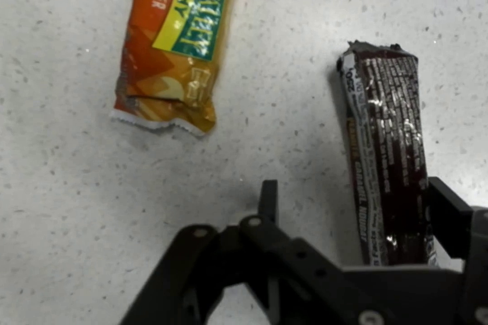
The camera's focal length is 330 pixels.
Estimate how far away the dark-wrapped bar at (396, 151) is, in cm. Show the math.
Actual size: about 3.4 cm
Edges: (349, 156), (423, 149)
Size in pixels = sqrt((423 - 349)^2 + (156 - 149)^2) = 74 px
Depth = focal length * actual size / size in pixels = 330 * 3.4 / 74 = 15.2 cm
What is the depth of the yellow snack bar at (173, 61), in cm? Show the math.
Actual size: about 4.1 cm
Edges: (121, 55), (219, 68)
Size in pixels = sqrt((219 - 121)^2 + (68 - 55)^2) = 99 px
Depth = focal length * actual size / size in pixels = 330 * 4.1 / 99 = 13.7 cm
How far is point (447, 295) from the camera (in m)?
0.083
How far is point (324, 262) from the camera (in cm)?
8.8
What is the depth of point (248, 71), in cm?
16.6
